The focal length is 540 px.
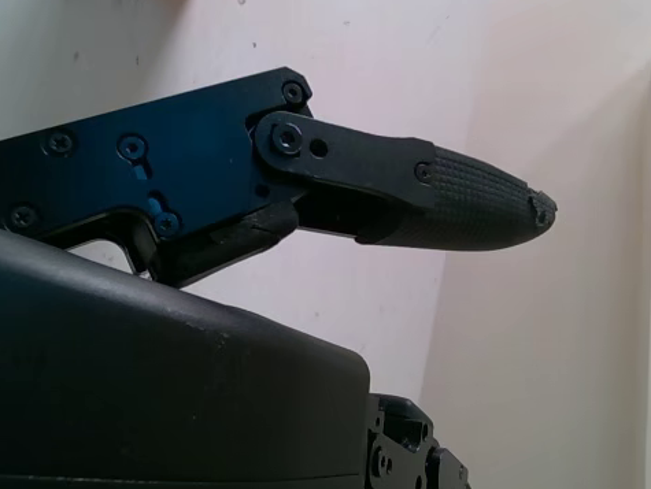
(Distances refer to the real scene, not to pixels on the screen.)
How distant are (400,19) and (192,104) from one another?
459 millimetres

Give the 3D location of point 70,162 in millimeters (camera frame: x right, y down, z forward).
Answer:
(-38, -12, 79)

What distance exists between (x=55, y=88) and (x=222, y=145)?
153 millimetres

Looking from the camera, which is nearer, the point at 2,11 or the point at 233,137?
the point at 233,137

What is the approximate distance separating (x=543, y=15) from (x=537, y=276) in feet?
1.416

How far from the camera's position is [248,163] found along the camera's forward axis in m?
0.091

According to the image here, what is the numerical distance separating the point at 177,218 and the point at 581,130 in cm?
82.0

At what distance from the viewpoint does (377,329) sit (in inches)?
20.11

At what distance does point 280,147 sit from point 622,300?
73.1 centimetres

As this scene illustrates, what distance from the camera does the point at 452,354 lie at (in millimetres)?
696

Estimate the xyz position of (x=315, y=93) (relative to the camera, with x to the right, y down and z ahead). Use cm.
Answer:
(-0.7, -10.6, 37.6)

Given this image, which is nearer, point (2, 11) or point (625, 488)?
point (2, 11)

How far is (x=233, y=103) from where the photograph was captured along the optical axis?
3.60 inches

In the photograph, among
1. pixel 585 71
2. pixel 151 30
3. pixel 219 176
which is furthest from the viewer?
pixel 585 71

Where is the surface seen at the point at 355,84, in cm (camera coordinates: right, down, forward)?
(2.4, -12.9, 42.7)

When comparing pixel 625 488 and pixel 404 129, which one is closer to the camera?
pixel 404 129

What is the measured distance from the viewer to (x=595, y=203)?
0.745 meters

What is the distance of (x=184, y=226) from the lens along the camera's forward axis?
85mm

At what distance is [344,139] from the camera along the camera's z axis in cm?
9.5

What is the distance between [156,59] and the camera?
0.816 feet

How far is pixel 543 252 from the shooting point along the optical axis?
0.729 m

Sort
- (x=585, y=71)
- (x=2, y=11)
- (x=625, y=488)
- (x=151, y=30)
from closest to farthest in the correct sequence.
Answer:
(x=2, y=11), (x=151, y=30), (x=625, y=488), (x=585, y=71)
